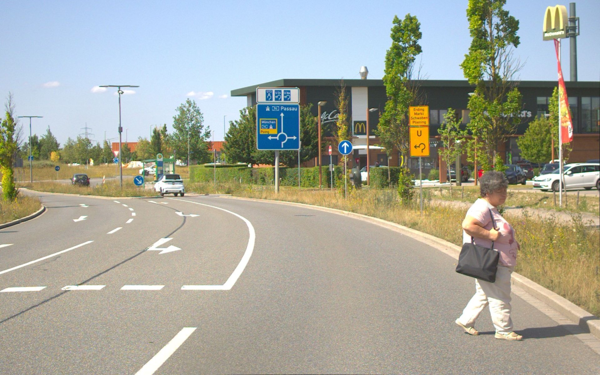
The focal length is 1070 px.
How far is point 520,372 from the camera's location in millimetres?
8164

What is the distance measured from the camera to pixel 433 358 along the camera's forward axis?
8683mm

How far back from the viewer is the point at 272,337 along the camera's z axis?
382 inches

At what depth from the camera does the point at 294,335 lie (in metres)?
9.75

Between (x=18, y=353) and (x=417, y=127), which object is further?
(x=417, y=127)

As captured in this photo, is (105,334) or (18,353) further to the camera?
(105,334)

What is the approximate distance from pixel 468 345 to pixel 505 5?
49.2ft

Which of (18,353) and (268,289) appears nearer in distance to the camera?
(18,353)

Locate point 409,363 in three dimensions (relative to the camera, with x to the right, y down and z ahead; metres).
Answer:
(0.88, 1.40, 8.41)

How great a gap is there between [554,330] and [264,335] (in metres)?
2.78

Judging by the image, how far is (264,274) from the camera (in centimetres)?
1548

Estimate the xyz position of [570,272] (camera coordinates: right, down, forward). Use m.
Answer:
(3.64, 1.18, 14.32)

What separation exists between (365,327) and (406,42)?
24530 mm

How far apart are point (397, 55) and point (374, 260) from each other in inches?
688

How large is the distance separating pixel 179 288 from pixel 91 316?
102 inches

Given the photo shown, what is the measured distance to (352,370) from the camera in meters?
8.15

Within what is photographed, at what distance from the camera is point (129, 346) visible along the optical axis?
9.18 meters

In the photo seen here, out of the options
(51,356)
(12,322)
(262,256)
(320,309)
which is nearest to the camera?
(51,356)

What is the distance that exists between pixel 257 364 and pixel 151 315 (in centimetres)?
295

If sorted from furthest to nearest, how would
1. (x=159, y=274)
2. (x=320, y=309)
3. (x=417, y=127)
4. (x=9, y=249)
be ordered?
(x=417, y=127), (x=9, y=249), (x=159, y=274), (x=320, y=309)

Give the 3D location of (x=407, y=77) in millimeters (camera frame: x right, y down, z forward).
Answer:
(3490, -3372, 34092)

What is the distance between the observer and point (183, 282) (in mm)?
14295

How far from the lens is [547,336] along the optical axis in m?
9.84
